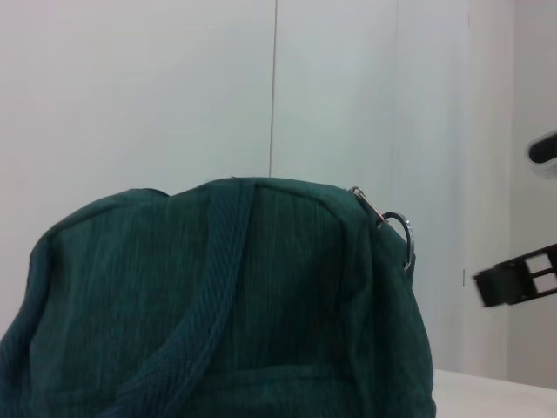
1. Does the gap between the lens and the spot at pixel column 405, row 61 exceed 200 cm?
No
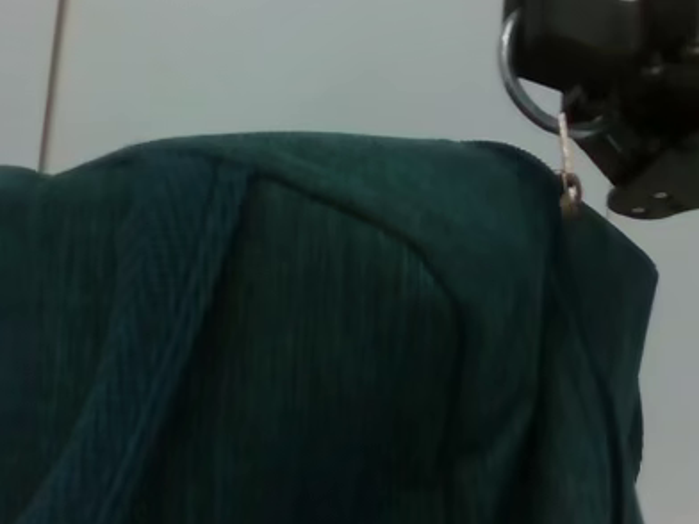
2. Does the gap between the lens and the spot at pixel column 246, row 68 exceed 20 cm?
Yes
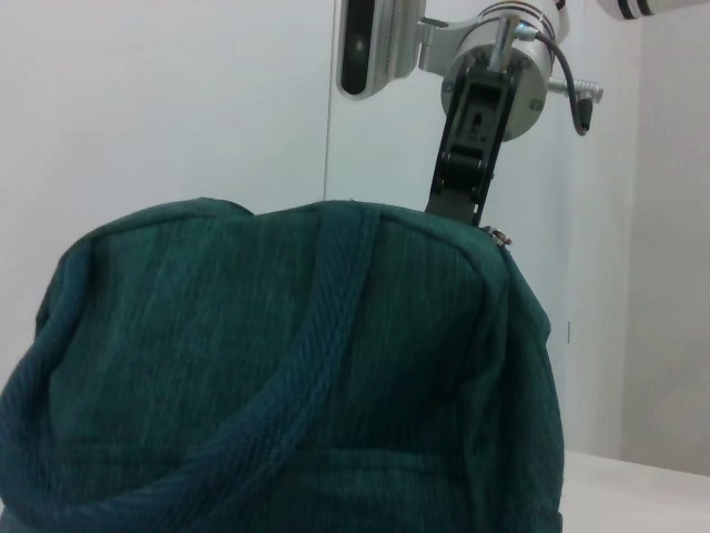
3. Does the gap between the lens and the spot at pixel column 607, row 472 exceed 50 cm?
Yes
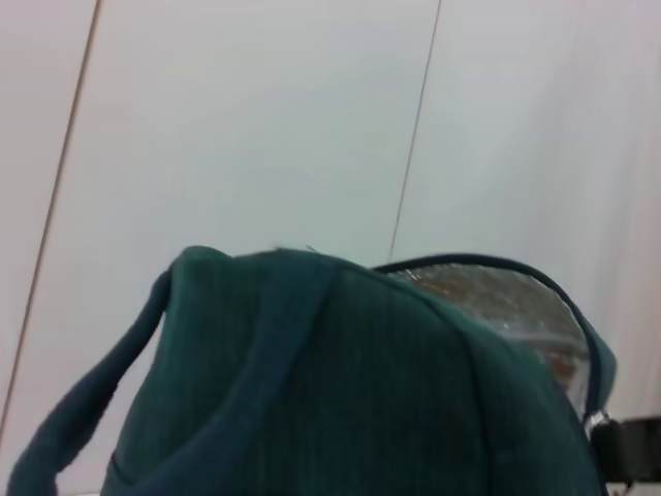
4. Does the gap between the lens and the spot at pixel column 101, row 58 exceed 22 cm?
Yes
